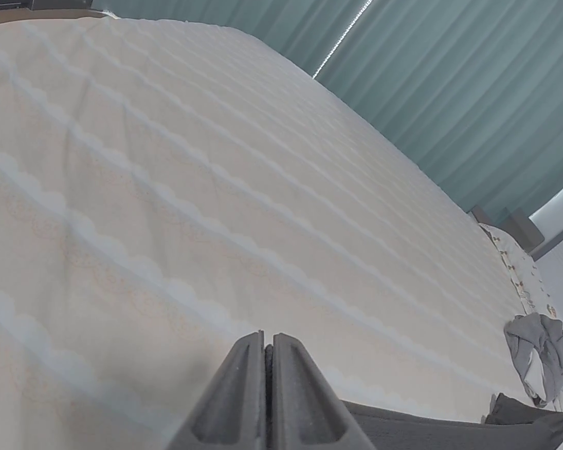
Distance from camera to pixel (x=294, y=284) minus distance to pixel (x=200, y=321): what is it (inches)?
2.9
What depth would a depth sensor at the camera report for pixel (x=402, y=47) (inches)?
44.5
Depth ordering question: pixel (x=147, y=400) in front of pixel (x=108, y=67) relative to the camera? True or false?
True.
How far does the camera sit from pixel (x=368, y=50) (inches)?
46.5
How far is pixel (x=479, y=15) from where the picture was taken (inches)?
36.1
